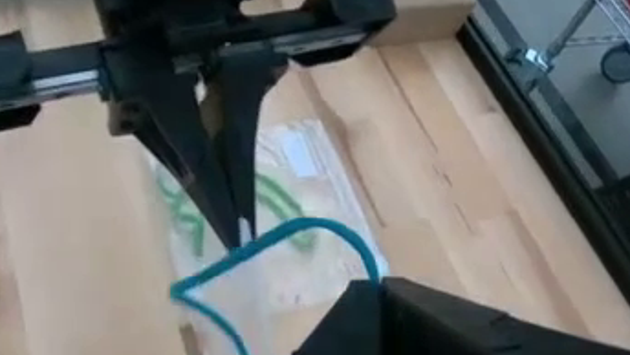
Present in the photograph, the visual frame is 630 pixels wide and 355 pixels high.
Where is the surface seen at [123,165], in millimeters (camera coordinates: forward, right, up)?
(452, -145, 9)

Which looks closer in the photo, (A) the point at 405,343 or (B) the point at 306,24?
(A) the point at 405,343

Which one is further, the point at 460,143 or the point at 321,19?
the point at 460,143

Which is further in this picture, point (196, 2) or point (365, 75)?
point (365, 75)

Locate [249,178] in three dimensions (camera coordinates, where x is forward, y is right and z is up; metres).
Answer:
(0.244, -0.027, -0.001)

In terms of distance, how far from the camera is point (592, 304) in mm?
486

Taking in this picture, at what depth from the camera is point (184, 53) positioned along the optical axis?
0.24 meters

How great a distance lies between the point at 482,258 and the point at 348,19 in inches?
11.64

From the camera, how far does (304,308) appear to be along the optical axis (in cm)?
42.1

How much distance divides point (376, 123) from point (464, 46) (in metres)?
0.16

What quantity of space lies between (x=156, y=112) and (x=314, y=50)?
0.10 metres

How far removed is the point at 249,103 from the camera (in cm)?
24.1

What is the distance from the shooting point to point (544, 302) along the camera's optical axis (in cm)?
47.5

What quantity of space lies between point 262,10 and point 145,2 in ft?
1.23

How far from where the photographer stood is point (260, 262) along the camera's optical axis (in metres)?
0.43

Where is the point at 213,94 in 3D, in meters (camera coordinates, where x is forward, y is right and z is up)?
(0.246, -0.042, 0.034)

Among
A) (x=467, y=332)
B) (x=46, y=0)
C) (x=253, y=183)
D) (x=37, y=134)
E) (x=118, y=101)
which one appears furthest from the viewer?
(x=46, y=0)

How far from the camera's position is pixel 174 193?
0.45 metres

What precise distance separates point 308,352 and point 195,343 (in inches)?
13.26

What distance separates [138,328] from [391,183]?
235mm

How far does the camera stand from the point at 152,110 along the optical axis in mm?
225

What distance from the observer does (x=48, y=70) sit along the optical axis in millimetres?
223

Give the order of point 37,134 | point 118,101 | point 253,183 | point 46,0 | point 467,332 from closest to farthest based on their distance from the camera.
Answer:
point 467,332, point 118,101, point 253,183, point 37,134, point 46,0
